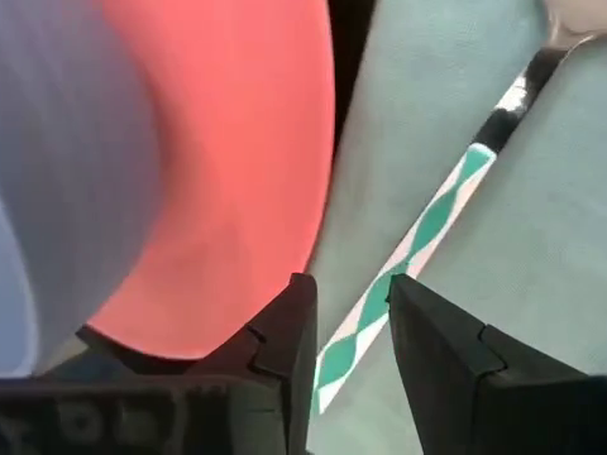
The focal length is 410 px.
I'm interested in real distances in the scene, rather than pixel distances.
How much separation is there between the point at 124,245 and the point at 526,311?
0.417ft

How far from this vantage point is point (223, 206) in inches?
6.02

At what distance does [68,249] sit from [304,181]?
6.7 cm

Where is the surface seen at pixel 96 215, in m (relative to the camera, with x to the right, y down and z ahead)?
(-0.060, -0.003, 0.122)

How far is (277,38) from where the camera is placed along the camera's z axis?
11.3 cm

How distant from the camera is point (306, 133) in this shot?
0.118 m

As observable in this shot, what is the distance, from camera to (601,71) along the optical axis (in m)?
0.082

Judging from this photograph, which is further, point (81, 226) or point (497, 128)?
point (81, 226)

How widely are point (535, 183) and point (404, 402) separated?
93 mm

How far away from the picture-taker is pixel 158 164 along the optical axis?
0.508 feet

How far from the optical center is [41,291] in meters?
0.105

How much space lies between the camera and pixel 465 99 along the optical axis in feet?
0.319

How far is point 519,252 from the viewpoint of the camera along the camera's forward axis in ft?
0.346

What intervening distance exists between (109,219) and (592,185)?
0.132 meters

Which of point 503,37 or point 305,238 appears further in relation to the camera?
point 305,238

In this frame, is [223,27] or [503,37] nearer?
[503,37]

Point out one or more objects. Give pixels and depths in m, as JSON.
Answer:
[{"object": "fork", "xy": [515, 101], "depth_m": 0.092}, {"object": "green-and-white handle", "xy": [407, 258], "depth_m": 0.120}]

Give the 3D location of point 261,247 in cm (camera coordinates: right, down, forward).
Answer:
(-1.5, 0.7, 14.9)
